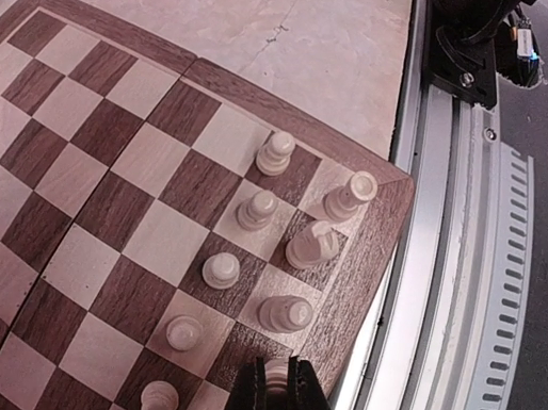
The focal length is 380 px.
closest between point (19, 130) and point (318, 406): point (318, 406)
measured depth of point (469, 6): 251 millimeters
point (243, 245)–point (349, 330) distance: 65 millimeters
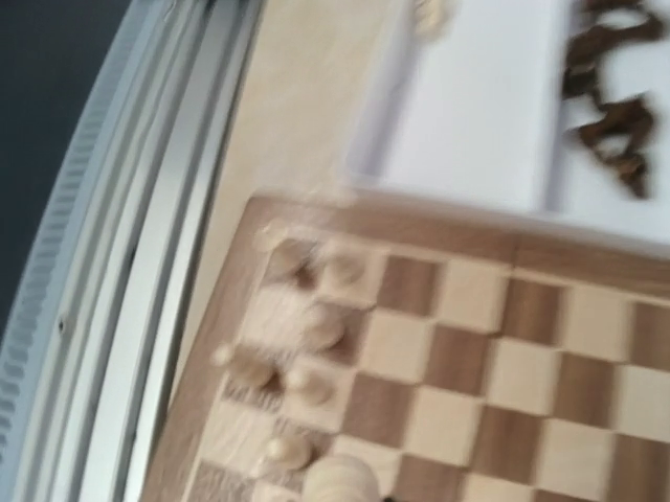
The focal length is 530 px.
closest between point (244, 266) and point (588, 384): point (588, 384)
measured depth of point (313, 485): 112 millimeters
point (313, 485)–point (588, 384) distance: 157 millimeters
